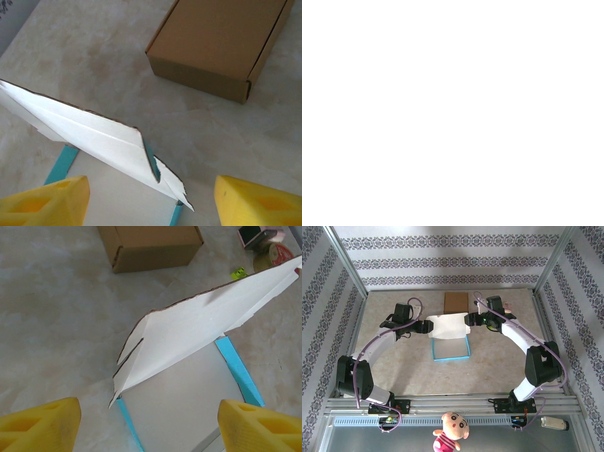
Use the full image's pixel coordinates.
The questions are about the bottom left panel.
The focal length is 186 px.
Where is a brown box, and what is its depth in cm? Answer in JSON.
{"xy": [151, 245], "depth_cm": 26.3}
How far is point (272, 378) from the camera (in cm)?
35.3
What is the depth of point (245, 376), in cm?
30.6
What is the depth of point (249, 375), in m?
0.304
